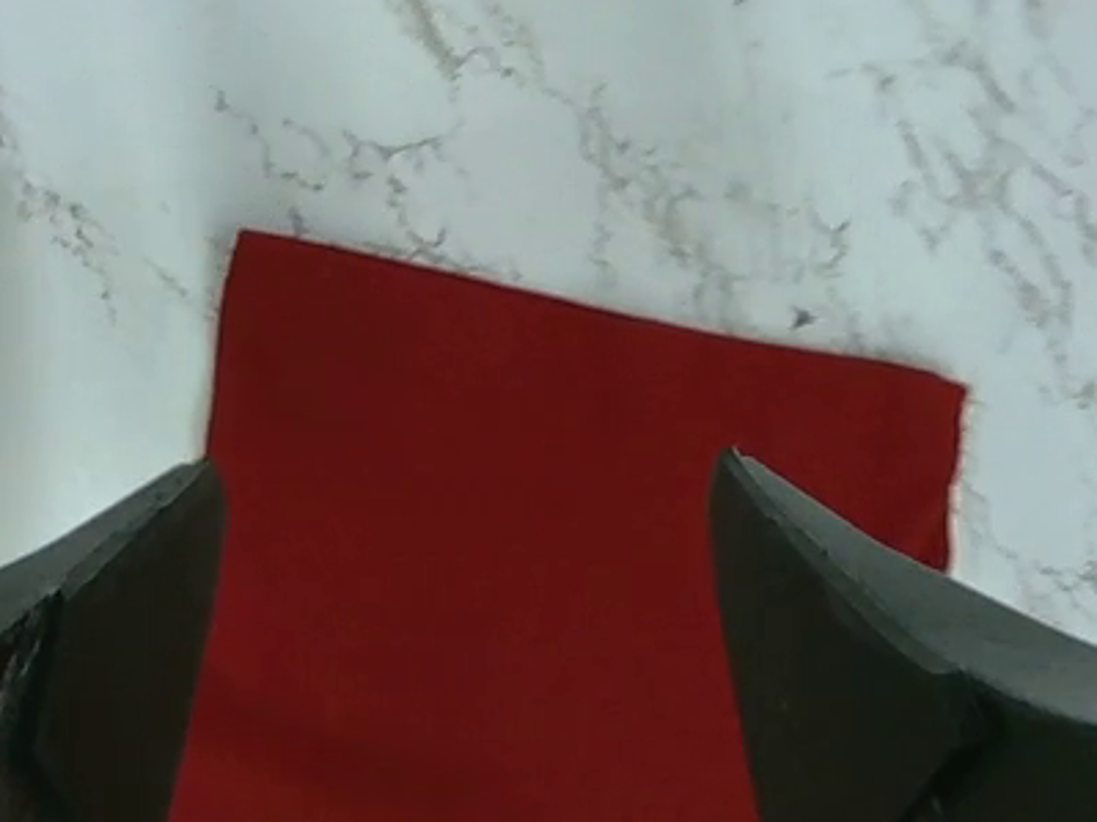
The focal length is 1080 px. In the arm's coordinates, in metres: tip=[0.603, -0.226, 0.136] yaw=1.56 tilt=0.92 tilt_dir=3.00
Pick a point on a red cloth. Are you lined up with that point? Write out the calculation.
Red cloth: at (466, 784)
Where the gripper would land if lowered vertically: (391, 440)
Offset right in the image ≈ 0.017 m
Offset up in the image ≈ -0.083 m
Image right, in the arm's axes = (cos(yaw), sin(yaw)) = (cos(1.56), sin(1.56)) = (0.011, 1.000)
Image up, in the arm's axes = (-sin(yaw), cos(yaw)) = (-1.000, 0.011)
Move = offset right × image right + offset up × image up = 0.017 × (0.011, 1.000) + (-0.083) × (-1.000, 0.011) = (0.083, 0.016) m
New position = tip + move = (0.603, -0.226) + (0.083, 0.016) = (0.686, -0.210) m
Length of the move = √(0.083² + 0.016²) = 0.085 m
Lined up (within 0.02 m)? 0.085 ≥ 0.02, so no
